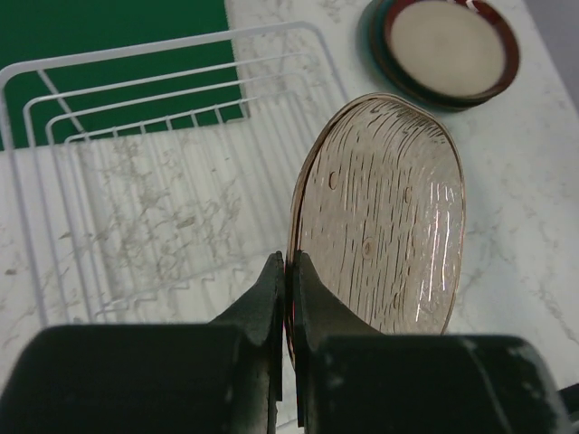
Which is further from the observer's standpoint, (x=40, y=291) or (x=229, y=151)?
(x=229, y=151)

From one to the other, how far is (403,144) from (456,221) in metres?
0.06

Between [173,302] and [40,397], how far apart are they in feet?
1.23

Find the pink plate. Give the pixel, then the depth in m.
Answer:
(380, 218), 0.191 m

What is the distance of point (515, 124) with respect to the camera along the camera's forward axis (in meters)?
0.54

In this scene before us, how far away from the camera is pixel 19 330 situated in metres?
0.35

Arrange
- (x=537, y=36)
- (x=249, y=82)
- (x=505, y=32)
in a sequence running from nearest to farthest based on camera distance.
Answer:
(x=249, y=82) → (x=505, y=32) → (x=537, y=36)

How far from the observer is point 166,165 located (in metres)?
0.42

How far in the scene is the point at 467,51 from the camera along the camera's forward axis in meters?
0.51

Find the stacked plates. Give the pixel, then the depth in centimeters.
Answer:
(448,50), 50.5 centimeters

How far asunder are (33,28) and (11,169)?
0.539ft

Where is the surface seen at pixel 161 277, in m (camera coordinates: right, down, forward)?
(-0.146, 0.064, 0.386)

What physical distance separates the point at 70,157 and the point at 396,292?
39.1 cm

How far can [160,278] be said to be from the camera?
0.39 m

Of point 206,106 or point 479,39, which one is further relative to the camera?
point 479,39

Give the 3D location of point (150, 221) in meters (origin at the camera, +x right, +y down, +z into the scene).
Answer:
(-0.163, 0.003, 0.401)

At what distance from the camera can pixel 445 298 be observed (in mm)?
211

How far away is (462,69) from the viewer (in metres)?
0.50

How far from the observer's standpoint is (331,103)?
48.8 centimetres
